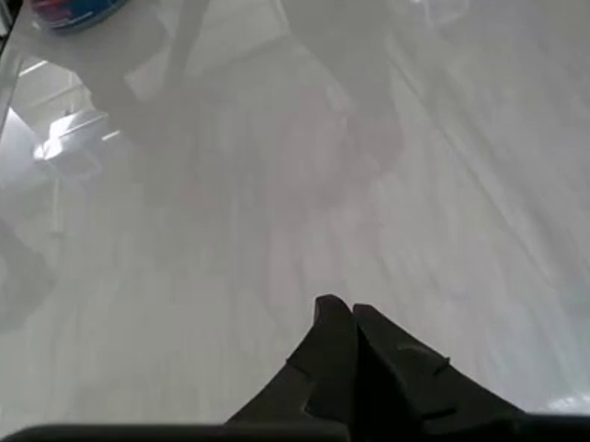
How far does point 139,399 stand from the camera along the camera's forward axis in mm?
159

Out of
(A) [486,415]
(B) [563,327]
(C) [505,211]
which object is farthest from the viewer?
(C) [505,211]

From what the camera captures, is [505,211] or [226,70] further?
[226,70]

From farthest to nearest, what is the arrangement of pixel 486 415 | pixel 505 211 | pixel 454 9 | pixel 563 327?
pixel 454 9
pixel 505 211
pixel 563 327
pixel 486 415

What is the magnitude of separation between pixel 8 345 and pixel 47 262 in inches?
1.62

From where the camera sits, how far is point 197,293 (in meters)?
0.18

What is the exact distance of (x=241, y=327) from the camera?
164mm

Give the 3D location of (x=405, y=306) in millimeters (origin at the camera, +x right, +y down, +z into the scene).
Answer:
(35, 27, 148)

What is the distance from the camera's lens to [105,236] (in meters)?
0.22

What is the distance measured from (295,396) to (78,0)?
0.38m

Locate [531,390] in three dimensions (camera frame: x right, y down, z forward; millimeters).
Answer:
(62, 44, 121)

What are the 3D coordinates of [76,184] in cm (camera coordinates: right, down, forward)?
(-11.4, -1.9, 25.3)

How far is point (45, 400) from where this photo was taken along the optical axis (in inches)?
6.75

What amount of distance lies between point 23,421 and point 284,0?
267mm

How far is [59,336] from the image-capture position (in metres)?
0.19

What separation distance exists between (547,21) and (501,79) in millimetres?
42

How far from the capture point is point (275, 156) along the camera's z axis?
21.4 cm

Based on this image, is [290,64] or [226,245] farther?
[290,64]

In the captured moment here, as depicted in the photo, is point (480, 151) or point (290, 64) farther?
point (290, 64)

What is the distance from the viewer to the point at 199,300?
177 mm

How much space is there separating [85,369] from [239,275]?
6.6 centimetres

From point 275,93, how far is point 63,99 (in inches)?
6.38

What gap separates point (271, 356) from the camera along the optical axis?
0.15 metres
